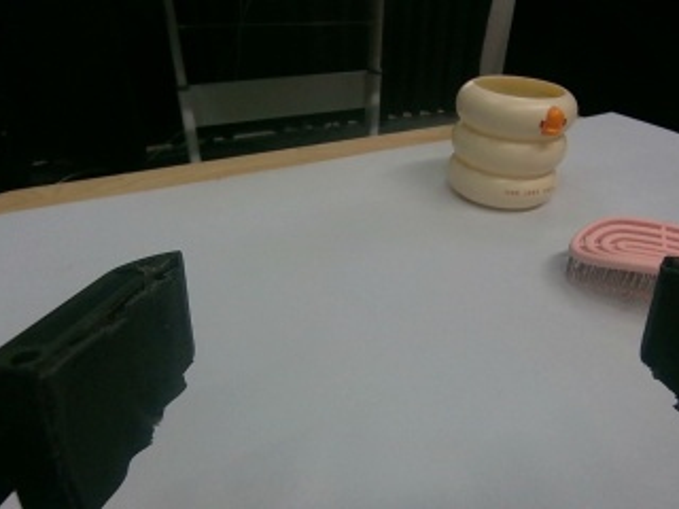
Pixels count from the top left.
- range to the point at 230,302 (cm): 30.1
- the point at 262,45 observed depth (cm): 191.3
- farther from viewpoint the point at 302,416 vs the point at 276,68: point at 276,68
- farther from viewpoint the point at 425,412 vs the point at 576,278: point at 576,278
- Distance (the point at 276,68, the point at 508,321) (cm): 192.8
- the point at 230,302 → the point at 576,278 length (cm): 24.2
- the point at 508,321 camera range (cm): 28.5
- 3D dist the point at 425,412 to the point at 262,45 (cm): 195.9
